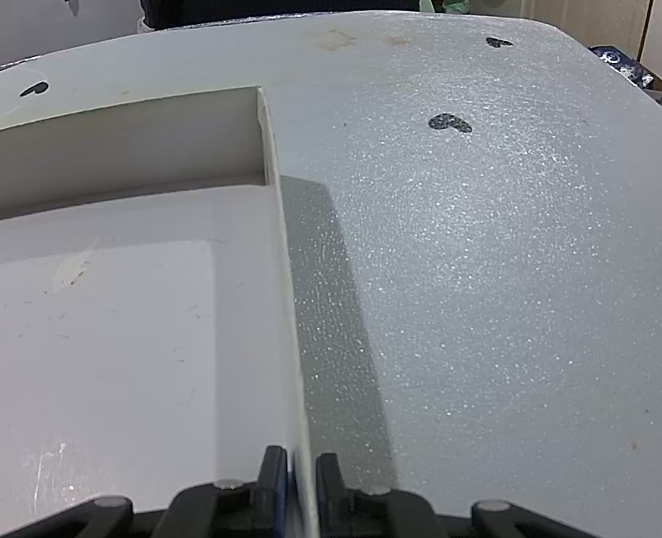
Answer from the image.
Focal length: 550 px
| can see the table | yes |
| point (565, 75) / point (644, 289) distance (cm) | 26.0 |
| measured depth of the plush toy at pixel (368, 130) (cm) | plush toy not found |
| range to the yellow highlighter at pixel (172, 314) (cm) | not in this picture |
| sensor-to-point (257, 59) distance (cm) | 42.0 |
